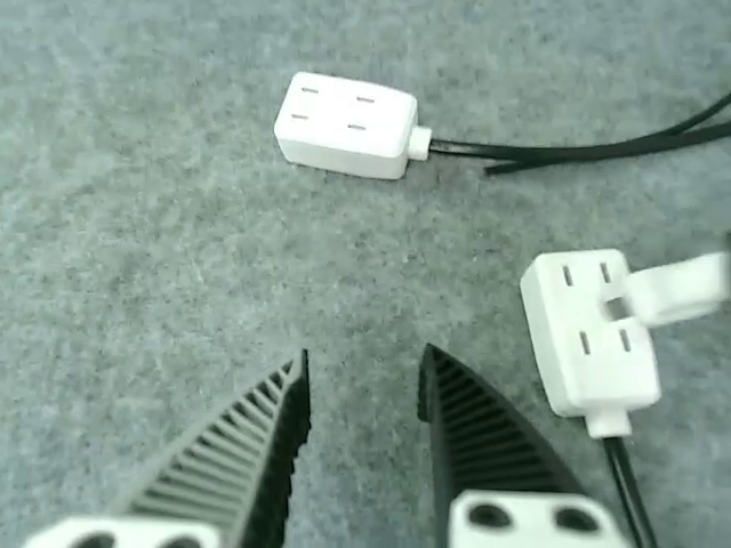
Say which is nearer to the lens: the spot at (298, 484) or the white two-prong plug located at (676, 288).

The white two-prong plug located at (676, 288)

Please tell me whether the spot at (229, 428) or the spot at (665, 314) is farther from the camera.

The spot at (665, 314)

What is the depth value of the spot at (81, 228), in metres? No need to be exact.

Approx. 0.20 m

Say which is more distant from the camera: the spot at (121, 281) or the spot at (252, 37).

The spot at (252, 37)

